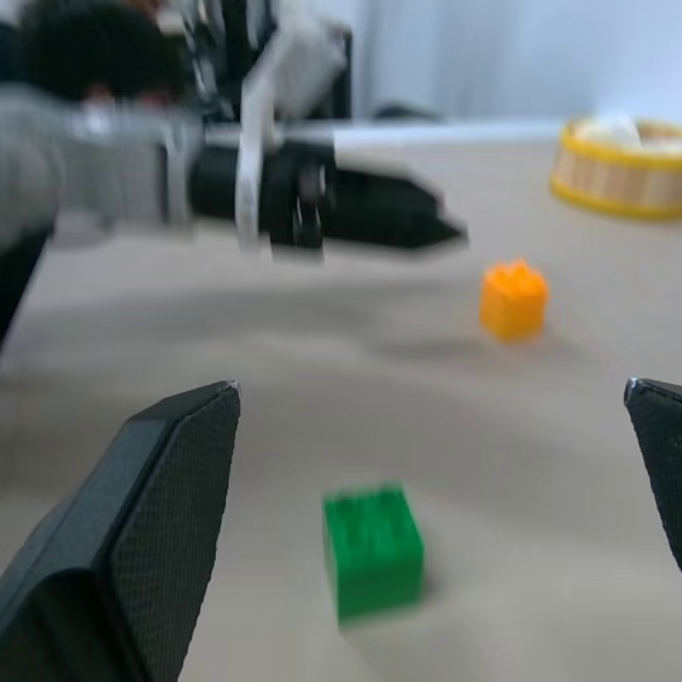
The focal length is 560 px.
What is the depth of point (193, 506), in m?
0.078
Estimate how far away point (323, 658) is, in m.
0.193
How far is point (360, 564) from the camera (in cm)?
19.4
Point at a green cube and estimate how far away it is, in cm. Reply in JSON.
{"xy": [374, 543], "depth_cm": 20.0}
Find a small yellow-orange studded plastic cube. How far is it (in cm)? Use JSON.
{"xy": [516, 290], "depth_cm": 36.3}
